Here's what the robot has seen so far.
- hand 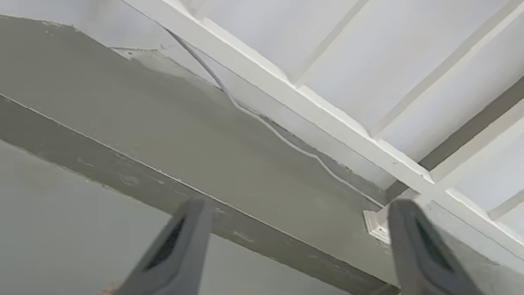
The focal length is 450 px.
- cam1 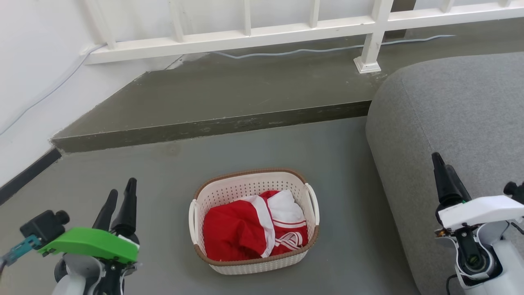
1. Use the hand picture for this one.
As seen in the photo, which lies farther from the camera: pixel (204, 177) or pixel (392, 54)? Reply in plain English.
In terms of distance to the camera, between pixel (204, 177) and pixel (392, 54) the larger belongs to pixel (392, 54).
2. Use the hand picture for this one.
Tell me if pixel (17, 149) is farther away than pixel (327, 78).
no
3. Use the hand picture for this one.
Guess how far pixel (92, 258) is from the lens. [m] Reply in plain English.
The distance from the camera to pixel (92, 258) is 0.609 m.
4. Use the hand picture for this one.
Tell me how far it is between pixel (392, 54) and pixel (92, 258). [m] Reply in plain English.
A string stretched from pixel (392, 54) to pixel (92, 258) would measure 0.757 m.
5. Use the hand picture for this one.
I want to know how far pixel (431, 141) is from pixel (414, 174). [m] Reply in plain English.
A straight line from pixel (431, 141) to pixel (414, 174) would be 0.310 m long.
